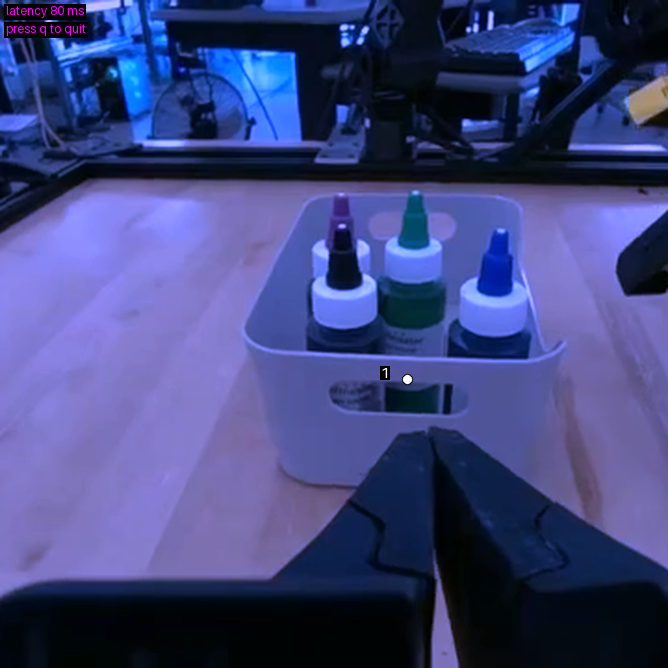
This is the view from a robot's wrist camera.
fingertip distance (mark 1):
0.136 metres
